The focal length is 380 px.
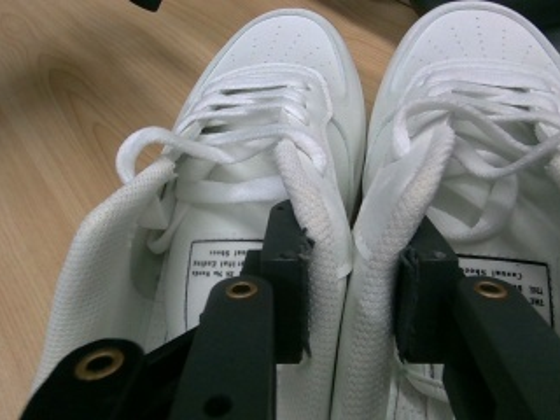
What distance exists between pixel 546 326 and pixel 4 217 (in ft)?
0.934

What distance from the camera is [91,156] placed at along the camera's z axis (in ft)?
0.859

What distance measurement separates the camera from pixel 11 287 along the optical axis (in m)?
0.219

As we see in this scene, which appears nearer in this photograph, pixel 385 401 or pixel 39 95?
pixel 385 401

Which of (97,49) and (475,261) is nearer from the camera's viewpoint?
(475,261)

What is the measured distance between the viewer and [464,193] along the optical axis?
11.7 centimetres

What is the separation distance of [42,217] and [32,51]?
0.187 metres

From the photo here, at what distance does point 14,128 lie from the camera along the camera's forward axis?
29.2 centimetres

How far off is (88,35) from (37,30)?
58 millimetres

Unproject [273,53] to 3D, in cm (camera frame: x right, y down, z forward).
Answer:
(-0.3, -7.9, 19.3)

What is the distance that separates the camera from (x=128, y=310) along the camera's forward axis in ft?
0.369

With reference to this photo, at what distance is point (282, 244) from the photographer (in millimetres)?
84

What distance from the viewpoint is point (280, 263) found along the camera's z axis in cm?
7.7

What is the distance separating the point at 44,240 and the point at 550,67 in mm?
279

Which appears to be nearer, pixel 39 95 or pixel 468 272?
pixel 468 272

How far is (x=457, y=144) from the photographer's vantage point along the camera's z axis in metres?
0.120

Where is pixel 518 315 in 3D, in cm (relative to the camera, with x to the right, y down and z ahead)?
(4.0, 1.8, 6.0)

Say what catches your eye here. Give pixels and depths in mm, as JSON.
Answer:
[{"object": "printed insole labels", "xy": [212, 266], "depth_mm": 125}]
